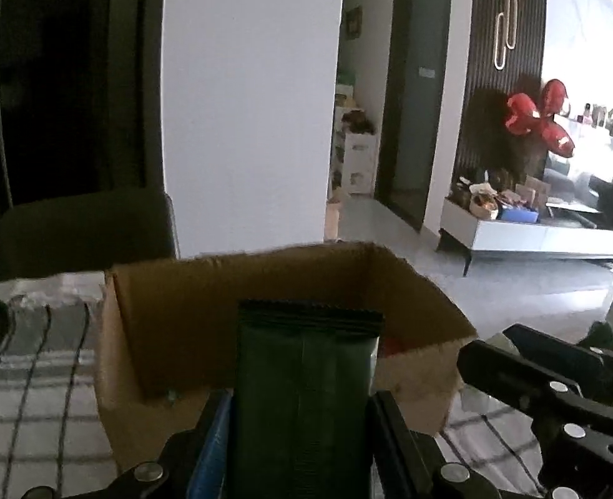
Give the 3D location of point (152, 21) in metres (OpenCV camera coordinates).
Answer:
(-0.493, -0.767, 1.031)

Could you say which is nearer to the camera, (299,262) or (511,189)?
(299,262)

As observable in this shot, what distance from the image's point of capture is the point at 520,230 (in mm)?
2204

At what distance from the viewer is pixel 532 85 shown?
2.215 metres

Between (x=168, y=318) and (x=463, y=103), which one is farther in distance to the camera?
(x=463, y=103)

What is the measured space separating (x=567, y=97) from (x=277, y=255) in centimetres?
306.6

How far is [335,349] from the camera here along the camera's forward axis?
123 millimetres

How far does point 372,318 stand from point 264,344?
0.127ft

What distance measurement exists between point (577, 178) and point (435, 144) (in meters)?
1.289

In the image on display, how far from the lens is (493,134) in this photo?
2331 mm

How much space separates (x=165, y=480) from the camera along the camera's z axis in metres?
0.068

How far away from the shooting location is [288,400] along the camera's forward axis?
11.1 centimetres

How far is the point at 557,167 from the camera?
8.080ft

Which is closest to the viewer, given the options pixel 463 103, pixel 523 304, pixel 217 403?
pixel 217 403

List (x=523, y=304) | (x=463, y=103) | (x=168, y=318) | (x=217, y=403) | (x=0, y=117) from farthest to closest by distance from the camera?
(x=463, y=103)
(x=523, y=304)
(x=0, y=117)
(x=168, y=318)
(x=217, y=403)

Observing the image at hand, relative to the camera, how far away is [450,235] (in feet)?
7.983

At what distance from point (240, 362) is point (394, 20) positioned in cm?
360.8

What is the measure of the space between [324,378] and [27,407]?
0.375 m

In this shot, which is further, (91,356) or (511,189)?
(511,189)

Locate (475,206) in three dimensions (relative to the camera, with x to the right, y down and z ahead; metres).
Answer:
(1.000, -0.277, 2.122)

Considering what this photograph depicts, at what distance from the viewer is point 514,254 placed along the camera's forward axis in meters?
2.294

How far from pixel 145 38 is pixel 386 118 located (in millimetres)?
2646

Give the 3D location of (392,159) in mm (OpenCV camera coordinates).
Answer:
(789, -837, 3421)
